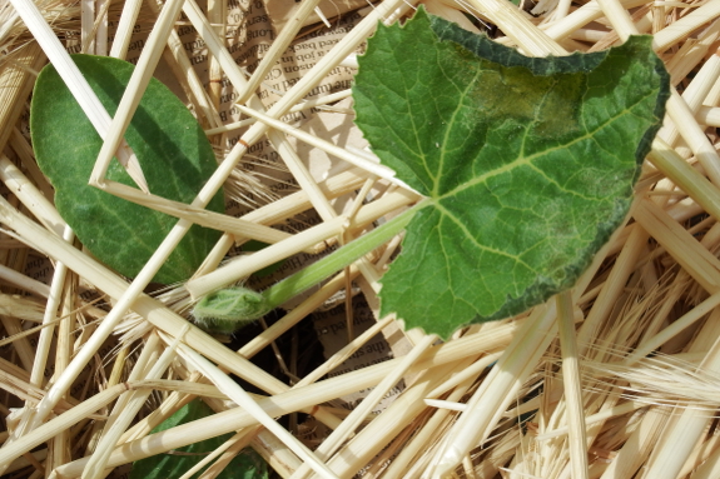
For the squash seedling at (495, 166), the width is 7.3 cm.
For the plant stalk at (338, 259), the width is 0.4 cm.
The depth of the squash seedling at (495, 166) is 25.4 cm.
